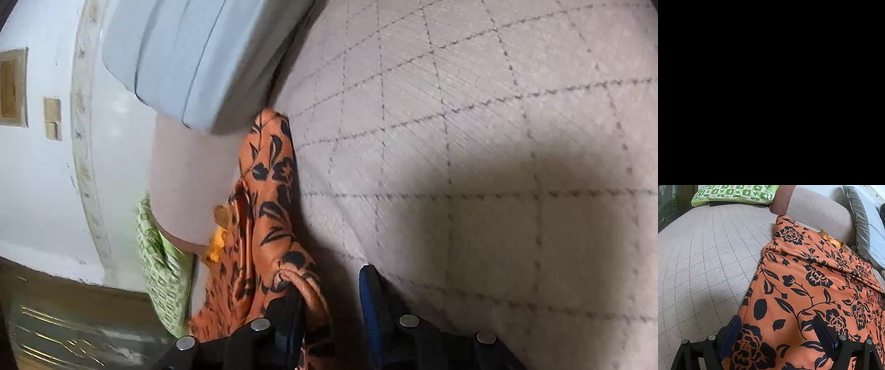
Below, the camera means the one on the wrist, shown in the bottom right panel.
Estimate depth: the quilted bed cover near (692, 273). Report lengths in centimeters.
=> About 15.4 cm
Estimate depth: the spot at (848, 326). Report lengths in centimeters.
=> About 14.0 cm
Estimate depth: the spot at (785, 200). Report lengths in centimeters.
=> About 45.0 cm
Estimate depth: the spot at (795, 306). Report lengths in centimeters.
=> About 14.7 cm
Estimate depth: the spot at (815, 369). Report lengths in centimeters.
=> About 9.0 cm
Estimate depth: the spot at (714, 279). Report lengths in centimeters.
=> About 15.8 cm
